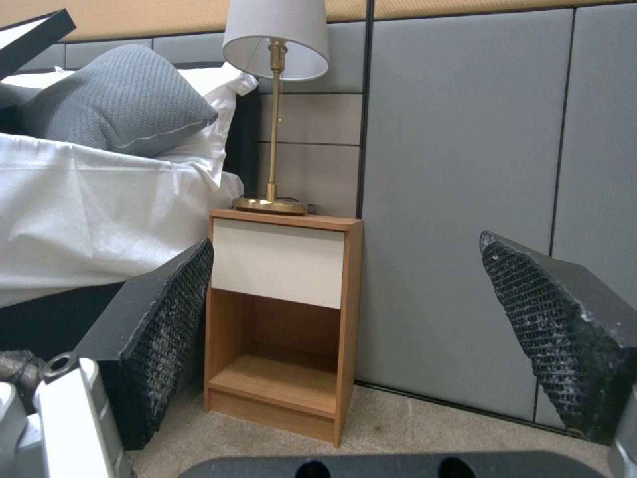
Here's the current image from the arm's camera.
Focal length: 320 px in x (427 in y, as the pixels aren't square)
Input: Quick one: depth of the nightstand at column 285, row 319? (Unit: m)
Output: 1.106 m
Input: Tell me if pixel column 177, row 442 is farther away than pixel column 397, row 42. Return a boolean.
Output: false
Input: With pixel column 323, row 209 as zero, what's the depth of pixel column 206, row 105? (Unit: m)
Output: -0.217 m
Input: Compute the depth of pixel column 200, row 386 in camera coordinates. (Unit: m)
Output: 0.977 m
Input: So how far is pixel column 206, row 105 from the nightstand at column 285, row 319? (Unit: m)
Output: 0.565 m
